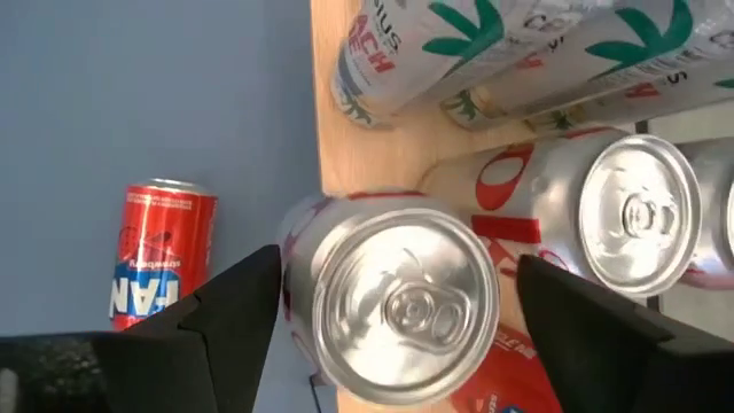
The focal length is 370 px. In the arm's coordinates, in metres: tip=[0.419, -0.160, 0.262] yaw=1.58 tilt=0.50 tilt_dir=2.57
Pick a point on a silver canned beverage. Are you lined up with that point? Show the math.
Silver canned beverage: pixel (395, 304)
Where the gripper would land: (406, 271)
Error right in the picture ≈ -0.010 m
Error up in the picture ≈ -0.006 m
Picture right, in the arm's axes = (cos(yaw), sin(yaw)) = (cos(1.58), sin(1.58)) = (-0.009, 1.000)
Picture up, in the arm's axes = (-sin(yaw), cos(yaw)) = (-1.000, -0.009)
Move = error right × picture right + error up × picture up = -0.010 × (-0.009, 1.000) + (-0.006) × (-1.000, -0.009) = (0.006, -0.010) m
New position = tip + move = (0.419, -0.160) + (0.006, -0.010) = (0.425, -0.170) m
Length of the move = √(0.006² + (-0.010)²) = 0.012 m
Lined up (within 0.02 m)? 0.012 < 0.02, so yes
